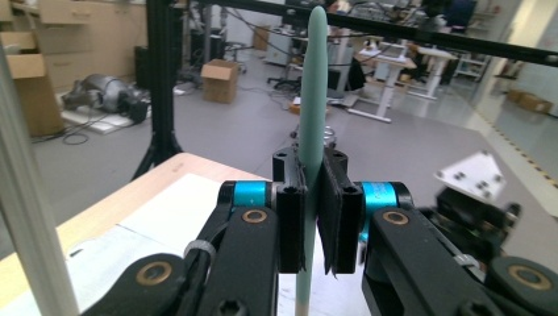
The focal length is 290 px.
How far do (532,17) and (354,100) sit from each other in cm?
346.9

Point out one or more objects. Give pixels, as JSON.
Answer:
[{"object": "pale green brush", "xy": [312, 99]}]

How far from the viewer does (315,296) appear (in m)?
0.408

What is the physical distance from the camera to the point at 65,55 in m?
2.275

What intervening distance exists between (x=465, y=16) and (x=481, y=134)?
294.1cm

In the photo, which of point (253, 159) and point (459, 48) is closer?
point (459, 48)

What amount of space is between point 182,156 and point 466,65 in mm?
6549

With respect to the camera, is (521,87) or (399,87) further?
(521,87)

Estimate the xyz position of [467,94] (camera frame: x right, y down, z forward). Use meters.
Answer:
(3.474, -1.175, 5.221)

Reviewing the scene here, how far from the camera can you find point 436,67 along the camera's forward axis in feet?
15.575

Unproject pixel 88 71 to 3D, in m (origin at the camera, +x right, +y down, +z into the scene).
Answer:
(-1.685, -0.763, 2.510)

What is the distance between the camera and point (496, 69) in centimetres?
547.5

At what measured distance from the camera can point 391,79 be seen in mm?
3282

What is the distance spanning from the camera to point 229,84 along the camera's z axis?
2.866 metres

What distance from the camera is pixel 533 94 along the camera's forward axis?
4910 mm

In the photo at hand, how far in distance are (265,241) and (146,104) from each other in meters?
2.442

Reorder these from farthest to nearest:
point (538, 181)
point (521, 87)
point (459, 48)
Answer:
point (521, 87), point (538, 181), point (459, 48)

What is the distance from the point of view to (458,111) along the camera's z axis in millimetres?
4280
